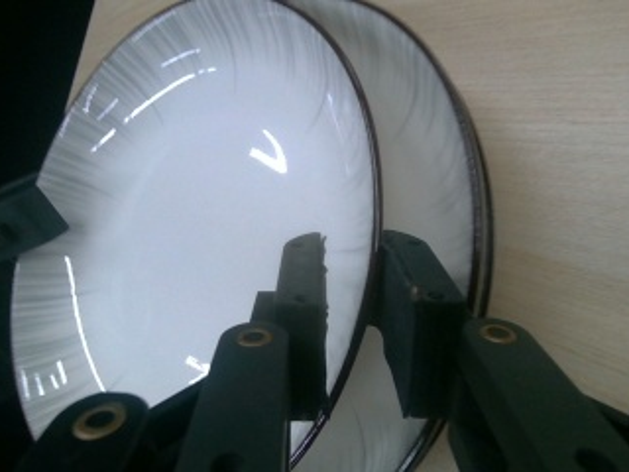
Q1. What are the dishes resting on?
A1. They are resting on a light wooden surface.

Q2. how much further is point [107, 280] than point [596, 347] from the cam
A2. Point [107, 280] is farther by 10.2 centimetres.

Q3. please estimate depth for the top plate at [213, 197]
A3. Roughly 18.9 centimetres from the viewpoint.

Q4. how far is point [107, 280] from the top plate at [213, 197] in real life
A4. Roughly 7.3 centimetres.

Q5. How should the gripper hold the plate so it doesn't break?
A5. Gently but firmly by the rim.

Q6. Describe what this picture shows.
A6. A dark gripper has its jaws around the rim of a shiny white plate with a dark edge, which sits over another similar plate on a pale wood-look surface.

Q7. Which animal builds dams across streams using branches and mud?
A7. Beavers build dams from branches and mud.

